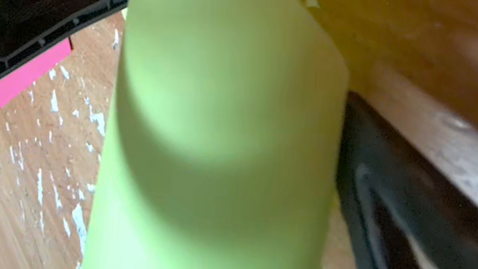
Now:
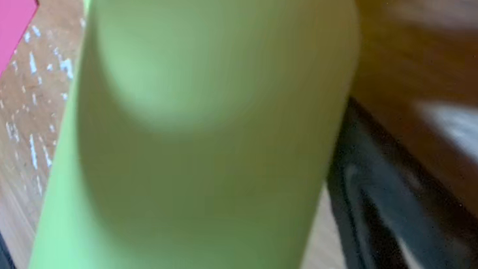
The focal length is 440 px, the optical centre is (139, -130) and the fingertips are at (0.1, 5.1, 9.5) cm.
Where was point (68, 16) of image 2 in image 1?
[107, 72]
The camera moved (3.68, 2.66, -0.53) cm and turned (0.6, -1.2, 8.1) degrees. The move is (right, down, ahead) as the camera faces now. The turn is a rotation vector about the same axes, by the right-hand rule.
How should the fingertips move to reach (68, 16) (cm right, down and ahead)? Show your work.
Same point in image 1: (107, 72)
Lens distortion: small
Without the rotation = (107, 72) rotated by (-0.6, 1.2, -8.1) degrees = (145, 79)
Shift in x = 145 - 68 = 77 px
Pixels from centre = 145 - 139 = 6 px
Depth = (focal length * move right - pixels from centre * move ahead) / shift = (440 * 3.68 - 6 * (-0.53)) / 77 = (1619.2 - (-3.18)) / 77 = 1622.38 / 77 = 21.1 cm
Right of the camera ≈ -3.4 cm
Down from the camera ≈ 6.5 cm
From the fingertips = (right, down, depth) - fingertips = (-3.4, 6.5, 21.1) - (0.1, 5.1, 9.5) = (-3.5, 1.4, 11.6) cm
Between the fingers? no
